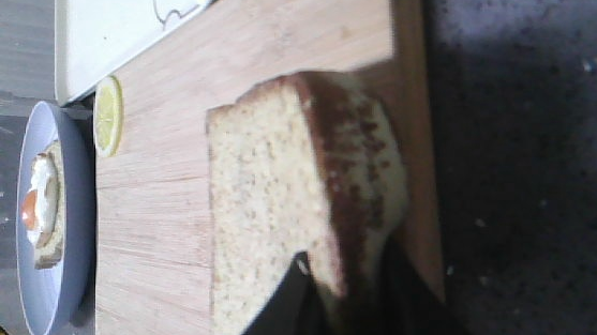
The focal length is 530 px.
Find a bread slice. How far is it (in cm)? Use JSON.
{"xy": [308, 172], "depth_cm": 10.3}
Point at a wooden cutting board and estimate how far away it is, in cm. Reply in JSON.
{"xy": [337, 4], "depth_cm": 19.0}
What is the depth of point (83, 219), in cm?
44.1
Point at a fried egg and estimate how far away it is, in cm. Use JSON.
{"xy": [39, 208], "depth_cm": 48.0}
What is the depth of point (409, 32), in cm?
17.0
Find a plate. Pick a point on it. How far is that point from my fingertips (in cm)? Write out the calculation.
Where the fingertips would meet: pixel (353, 289), depth ≈ 11.7 cm
Plate: pixel (46, 291), depth ≈ 55.7 cm
Ahead = object depth − fingertip depth = 55.7 − 11.7 = 44.0 cm
Right of the fingertips ≈ -30.9 cm
Down from the fingertips ≈ 12.2 cm
Distance = √(ahead² + right² + down²) = √(44.0² + (-30.9)² + 12.2²) = 55.1 cm
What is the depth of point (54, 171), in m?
0.478
